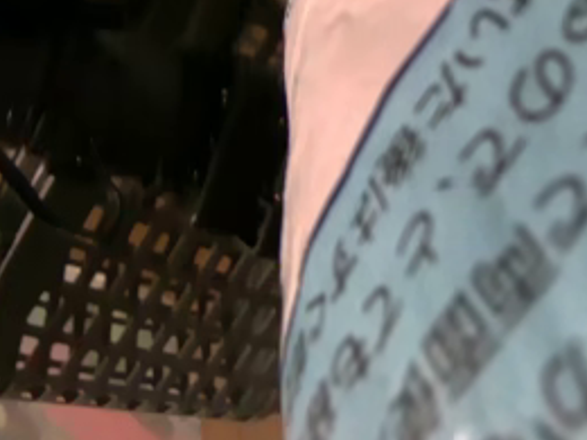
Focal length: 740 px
Prompt: From the camera, how far is the spot at (123, 165)?
Response: 28.6 centimeters.

Prompt: Depth estimate for the spot at (195, 129), please.
Response: 28.5 centimeters.

Prompt: Which is farther out, the spot at (249, 86) or the spot at (118, 344)?
Response: The spot at (118, 344).

Prompt: Is the spot at (10, 321) or is the spot at (163, 152) the farther one from the camera?
Response: The spot at (10, 321).

Prompt: The spot at (163, 152) and the spot at (10, 321): distance?
Response: 27.4 centimeters.

